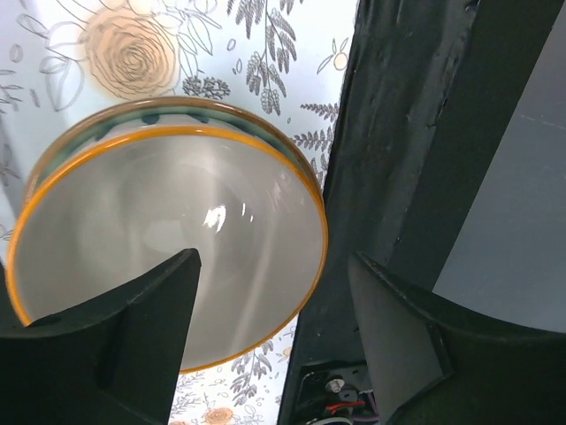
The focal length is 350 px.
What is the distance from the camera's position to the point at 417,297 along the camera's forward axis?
0.092 meters

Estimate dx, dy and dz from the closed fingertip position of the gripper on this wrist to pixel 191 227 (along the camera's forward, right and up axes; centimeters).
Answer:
(2.1, -4.0, 1.2)

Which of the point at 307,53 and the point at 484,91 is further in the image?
the point at 484,91

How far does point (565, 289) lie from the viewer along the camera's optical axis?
359mm

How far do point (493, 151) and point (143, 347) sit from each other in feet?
0.825

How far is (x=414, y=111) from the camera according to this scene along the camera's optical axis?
20.9 cm

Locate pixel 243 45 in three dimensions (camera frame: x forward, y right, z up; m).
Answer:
(0.168, -0.016, 0.083)

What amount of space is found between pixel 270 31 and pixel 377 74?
66 mm

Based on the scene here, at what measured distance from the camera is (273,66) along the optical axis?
17.6cm

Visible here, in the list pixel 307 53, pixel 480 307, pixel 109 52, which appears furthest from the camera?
pixel 480 307

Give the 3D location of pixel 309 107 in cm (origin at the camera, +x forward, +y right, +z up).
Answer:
(19.2, 1.9, 6.0)

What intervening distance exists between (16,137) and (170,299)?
0.408 ft

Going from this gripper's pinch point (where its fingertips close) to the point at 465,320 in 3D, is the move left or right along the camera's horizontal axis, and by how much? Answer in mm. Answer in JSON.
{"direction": "right", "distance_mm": 43}

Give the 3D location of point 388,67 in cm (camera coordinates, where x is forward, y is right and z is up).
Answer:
(19.2, 6.3, 8.2)

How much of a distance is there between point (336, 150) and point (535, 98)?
13.8 centimetres

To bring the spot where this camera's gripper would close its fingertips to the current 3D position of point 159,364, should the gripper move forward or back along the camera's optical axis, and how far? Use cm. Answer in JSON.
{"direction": "back", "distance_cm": 4.7}

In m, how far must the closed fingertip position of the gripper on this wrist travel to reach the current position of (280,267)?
0.006

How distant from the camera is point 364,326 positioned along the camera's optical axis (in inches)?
4.80

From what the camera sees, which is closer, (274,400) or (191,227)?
(191,227)

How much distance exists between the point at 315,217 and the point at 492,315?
1.055ft

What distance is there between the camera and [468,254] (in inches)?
11.47

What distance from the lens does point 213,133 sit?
0.102m

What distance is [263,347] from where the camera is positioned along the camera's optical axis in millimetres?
292

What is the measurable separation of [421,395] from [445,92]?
18.7 centimetres

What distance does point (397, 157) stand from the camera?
0.735ft

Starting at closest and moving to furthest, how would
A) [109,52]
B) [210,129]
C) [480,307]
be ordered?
[210,129]
[109,52]
[480,307]

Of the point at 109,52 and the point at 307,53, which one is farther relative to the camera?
the point at 307,53
